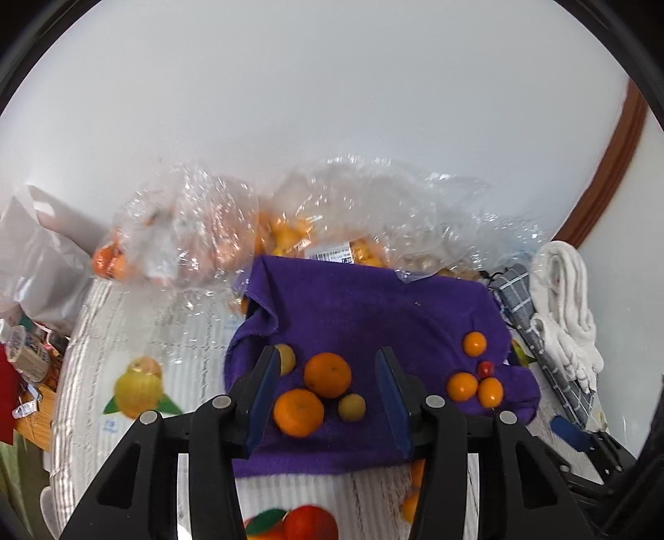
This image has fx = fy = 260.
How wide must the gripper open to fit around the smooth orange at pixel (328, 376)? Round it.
Approx. 0.04 m
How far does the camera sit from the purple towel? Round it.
Approx. 0.28 m
